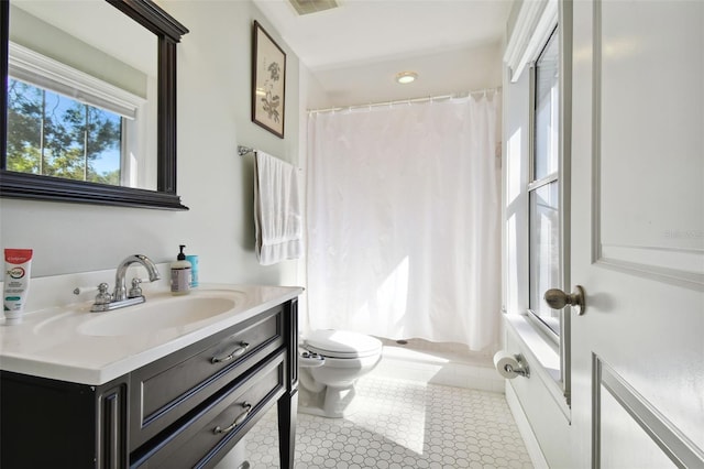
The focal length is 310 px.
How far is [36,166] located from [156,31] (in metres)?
0.66

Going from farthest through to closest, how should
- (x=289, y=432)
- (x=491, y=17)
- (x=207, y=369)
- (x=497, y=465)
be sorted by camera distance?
(x=491, y=17) > (x=497, y=465) > (x=289, y=432) > (x=207, y=369)

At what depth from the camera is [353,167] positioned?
236cm

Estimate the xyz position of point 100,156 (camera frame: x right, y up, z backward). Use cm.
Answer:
(-76, 24, -95)

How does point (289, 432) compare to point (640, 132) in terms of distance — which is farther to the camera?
point (289, 432)

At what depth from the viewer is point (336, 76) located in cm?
250

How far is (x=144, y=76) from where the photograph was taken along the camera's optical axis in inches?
43.4

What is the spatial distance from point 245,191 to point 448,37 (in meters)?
1.64

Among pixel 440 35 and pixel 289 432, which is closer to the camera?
pixel 289 432

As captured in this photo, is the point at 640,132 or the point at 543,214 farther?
the point at 543,214

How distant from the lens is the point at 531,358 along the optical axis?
1198 mm

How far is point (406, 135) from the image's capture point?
225 cm

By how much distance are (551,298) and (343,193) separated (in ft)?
5.97

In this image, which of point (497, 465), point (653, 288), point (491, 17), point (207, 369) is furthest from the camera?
point (491, 17)

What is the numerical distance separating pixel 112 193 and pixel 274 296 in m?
0.59

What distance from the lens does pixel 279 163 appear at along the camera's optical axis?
1.84 m

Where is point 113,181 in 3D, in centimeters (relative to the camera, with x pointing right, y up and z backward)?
(-75, 17, -99)

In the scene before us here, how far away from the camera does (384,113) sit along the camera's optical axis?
7.54 ft

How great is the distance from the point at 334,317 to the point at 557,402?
1585 millimetres

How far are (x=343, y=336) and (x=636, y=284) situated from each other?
5.13ft

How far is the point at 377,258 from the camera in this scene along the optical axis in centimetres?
231

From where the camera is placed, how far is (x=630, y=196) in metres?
0.49

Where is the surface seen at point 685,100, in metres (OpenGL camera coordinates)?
(0.40, 0.16, -0.38)
